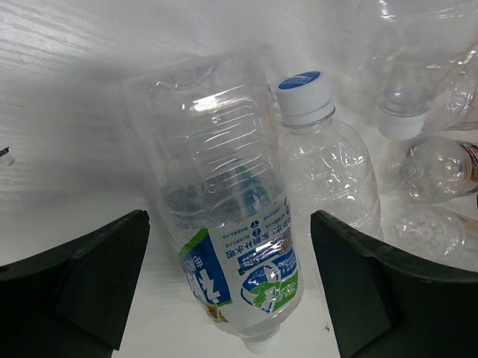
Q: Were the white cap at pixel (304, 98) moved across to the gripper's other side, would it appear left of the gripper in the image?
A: Yes
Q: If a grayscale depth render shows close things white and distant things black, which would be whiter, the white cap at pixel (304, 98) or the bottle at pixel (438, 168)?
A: The white cap
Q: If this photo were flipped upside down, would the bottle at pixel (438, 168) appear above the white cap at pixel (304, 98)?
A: Yes
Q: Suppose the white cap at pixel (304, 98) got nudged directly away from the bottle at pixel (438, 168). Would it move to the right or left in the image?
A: Left
